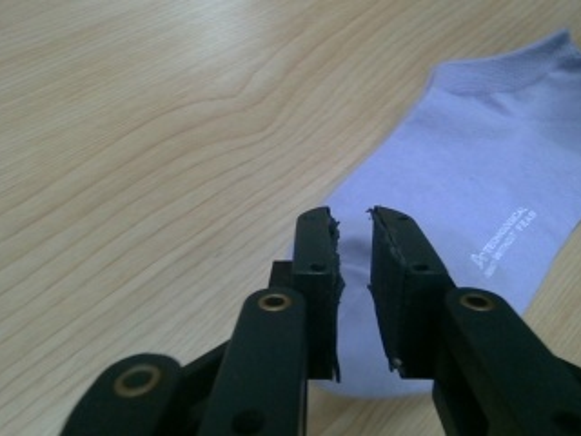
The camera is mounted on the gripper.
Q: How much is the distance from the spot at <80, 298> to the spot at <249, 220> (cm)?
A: ~6.7 centimetres
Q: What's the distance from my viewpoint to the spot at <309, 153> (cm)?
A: ~17.5 centimetres
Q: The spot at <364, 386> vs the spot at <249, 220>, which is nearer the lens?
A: The spot at <364, 386>
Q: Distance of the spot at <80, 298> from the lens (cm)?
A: ~14.4 centimetres
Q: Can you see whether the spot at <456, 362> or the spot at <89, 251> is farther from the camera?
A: The spot at <89, 251>
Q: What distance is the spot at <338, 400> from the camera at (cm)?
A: ~13.0 centimetres
